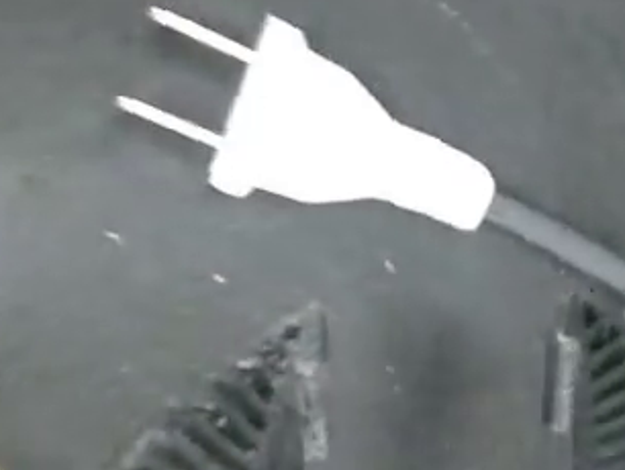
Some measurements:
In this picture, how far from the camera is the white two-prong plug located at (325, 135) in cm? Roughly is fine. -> 14cm
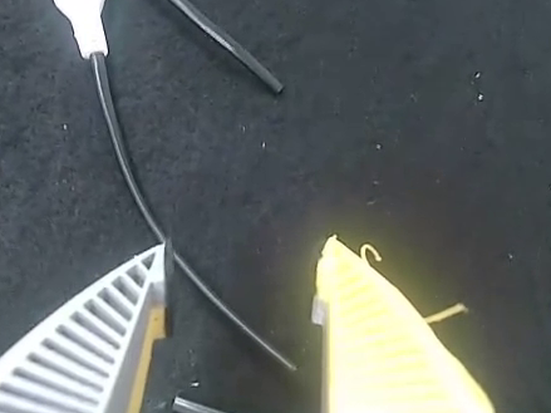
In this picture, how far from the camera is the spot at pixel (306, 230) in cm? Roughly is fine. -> 20cm
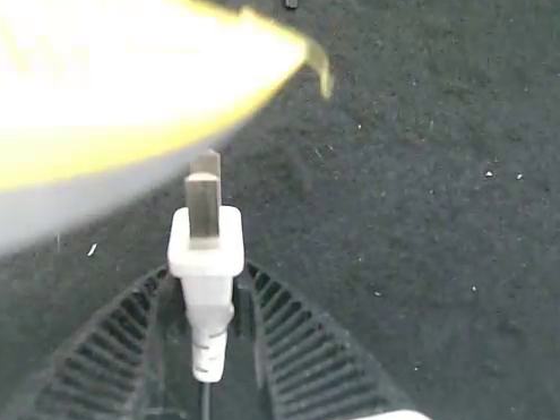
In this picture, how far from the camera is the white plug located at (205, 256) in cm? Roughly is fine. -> 11cm
